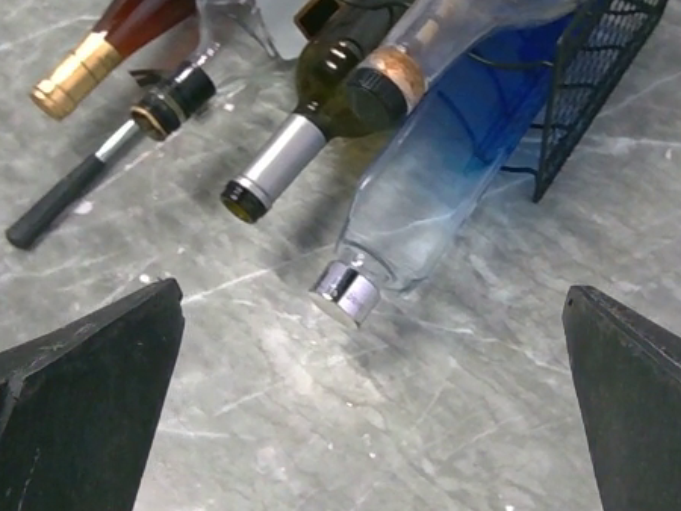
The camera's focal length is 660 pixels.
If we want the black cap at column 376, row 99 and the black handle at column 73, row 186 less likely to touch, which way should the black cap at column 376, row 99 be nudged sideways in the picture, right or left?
right
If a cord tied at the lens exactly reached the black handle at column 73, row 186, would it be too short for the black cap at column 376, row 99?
no
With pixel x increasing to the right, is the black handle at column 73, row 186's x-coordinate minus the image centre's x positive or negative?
negative
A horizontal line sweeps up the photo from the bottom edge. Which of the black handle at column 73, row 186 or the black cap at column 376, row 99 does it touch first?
the black handle
